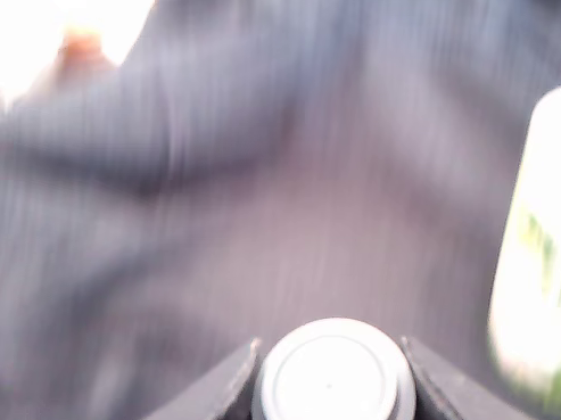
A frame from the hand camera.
**What's the depth of the surface at x=236, y=198 in this frame?
[A] 13.2 centimeters [B] 20.0 centimeters [C] 30.4 centimeters**
C

**distance from camera to the grey coffee capsule at x=330, y=397?
[A] 33.1 centimeters [B] 18.5 centimeters [C] 59.4 centimeters [D] 10.3 centimeters**
D

**Camera-to-surface at x=354, y=336 range?
[A] 5.2 centimeters [B] 11.2 centimeters [C] 52.4 centimeters [D] 24.2 centimeters**
B

